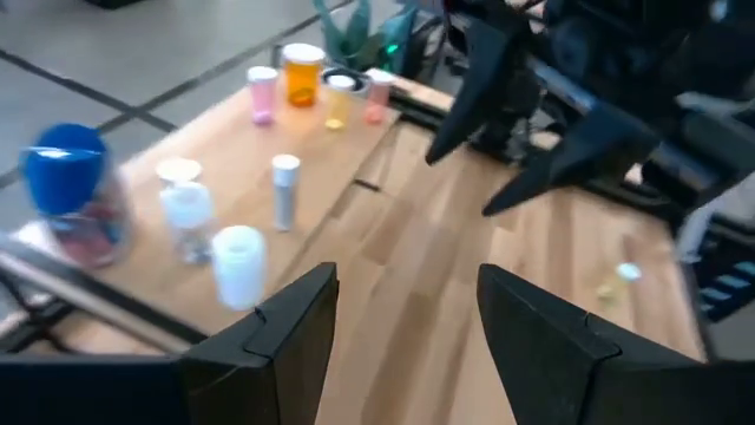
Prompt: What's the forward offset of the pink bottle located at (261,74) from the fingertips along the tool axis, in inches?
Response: 13.6

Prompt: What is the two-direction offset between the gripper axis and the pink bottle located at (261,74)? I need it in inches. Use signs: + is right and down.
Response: [-5.6, -2.3]

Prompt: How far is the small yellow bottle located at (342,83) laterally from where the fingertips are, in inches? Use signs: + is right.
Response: -2.1

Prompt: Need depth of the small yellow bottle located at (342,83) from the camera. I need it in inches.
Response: 17.2

